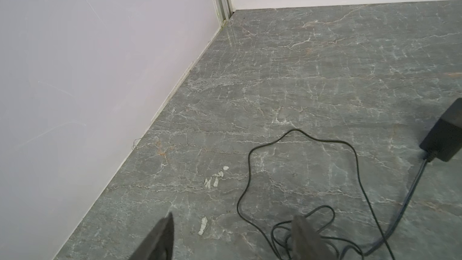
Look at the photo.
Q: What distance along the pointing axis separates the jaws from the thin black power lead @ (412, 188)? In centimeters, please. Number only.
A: 8.5
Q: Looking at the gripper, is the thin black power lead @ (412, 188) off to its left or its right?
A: right
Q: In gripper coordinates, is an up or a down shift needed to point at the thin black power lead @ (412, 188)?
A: down
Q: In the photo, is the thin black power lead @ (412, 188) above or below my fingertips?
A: above
